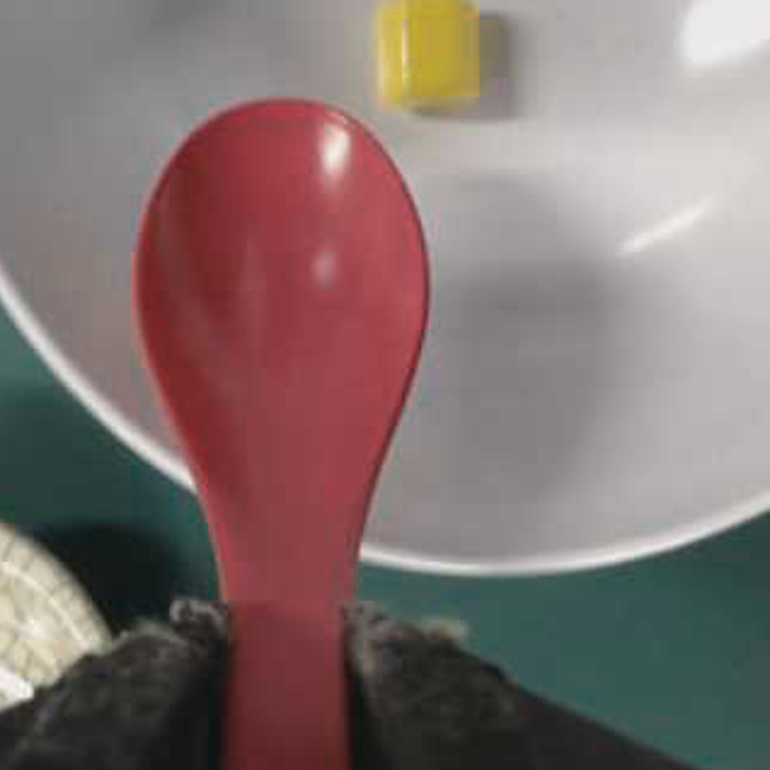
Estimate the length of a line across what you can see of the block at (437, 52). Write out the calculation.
Real size ~ 1.7 cm
Edges: (376, 52), (480, 52)
Size in the image = 480 - 376 = 104 px
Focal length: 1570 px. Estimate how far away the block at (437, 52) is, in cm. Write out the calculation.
Distance from the camera = focal length * real size / size in the image = 1570 * 1.7 / 104 = 25.7 cm
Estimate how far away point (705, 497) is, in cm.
21.1
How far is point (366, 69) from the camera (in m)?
0.262
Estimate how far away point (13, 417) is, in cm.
29.8
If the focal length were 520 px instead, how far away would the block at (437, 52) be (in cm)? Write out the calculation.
Distance from the camera = focal length * real size / size in the image = 520 * 1.7 / 104 = 8.5 cm
